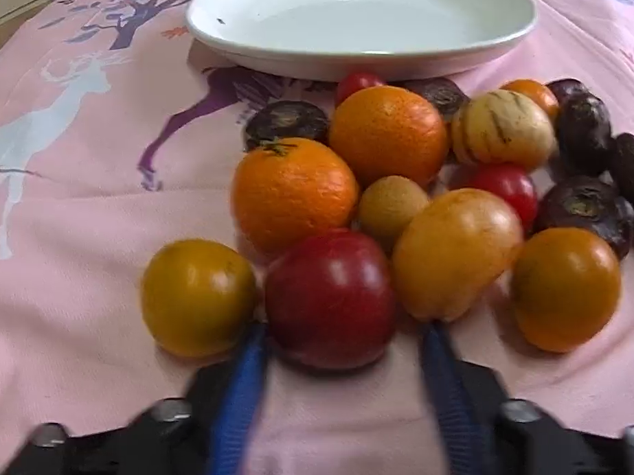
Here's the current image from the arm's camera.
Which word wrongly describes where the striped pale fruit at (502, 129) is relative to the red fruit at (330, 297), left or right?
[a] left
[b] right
a
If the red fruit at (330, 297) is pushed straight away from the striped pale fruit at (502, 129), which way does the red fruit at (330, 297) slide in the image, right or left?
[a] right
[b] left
b
